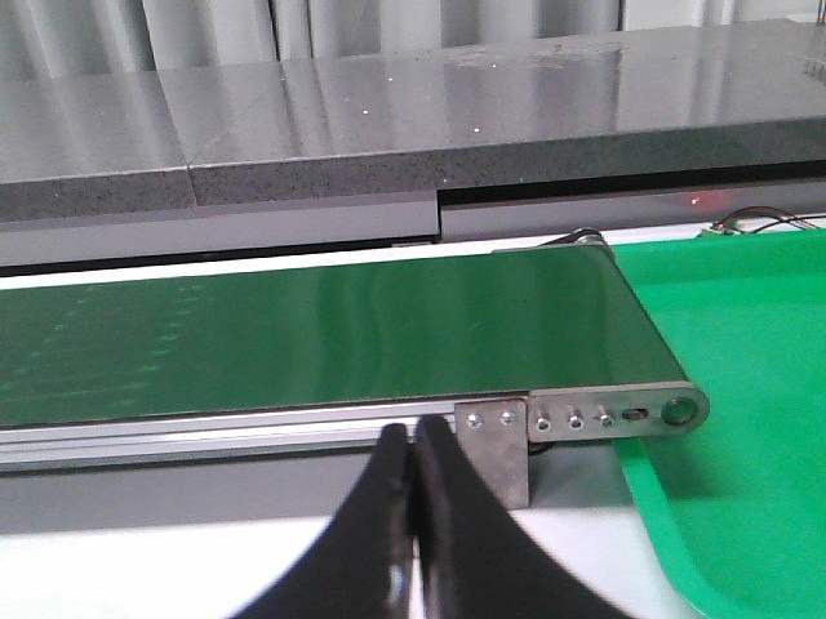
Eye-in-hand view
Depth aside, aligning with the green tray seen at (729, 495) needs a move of 15.3 cm to the right and 13.2 cm down.
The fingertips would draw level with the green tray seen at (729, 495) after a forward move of 16.3 cm.
